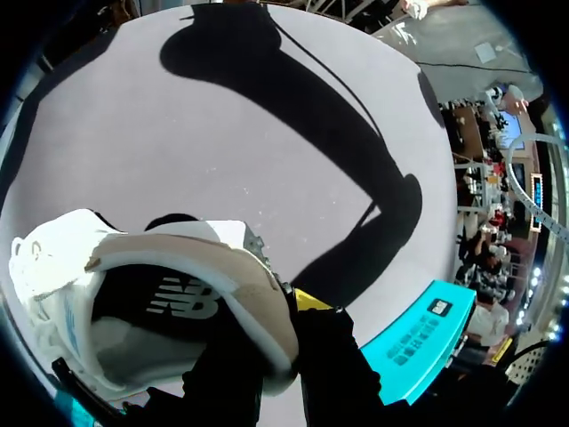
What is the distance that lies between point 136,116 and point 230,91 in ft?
0.35

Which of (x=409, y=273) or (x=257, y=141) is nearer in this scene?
(x=257, y=141)

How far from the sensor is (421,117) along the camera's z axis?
31.3 centimetres

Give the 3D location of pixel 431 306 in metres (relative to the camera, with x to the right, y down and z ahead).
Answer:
(0.334, 0.199, 0.288)

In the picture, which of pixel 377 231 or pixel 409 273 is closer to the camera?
pixel 377 231

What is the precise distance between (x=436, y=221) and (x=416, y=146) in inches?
7.57

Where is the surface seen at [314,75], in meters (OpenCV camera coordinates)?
(0.043, -0.193, 0.199)

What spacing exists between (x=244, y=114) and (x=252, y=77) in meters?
0.05

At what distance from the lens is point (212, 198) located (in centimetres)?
16.8

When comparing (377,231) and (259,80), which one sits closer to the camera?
(259,80)

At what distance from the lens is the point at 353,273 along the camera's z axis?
0.24 m

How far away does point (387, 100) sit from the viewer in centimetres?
25.7

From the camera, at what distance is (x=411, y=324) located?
27.2 cm

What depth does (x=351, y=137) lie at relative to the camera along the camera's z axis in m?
0.23

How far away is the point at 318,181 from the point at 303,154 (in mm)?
36

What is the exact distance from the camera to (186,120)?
15.0cm

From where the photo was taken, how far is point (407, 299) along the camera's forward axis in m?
0.32

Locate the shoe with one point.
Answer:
[179, 294]
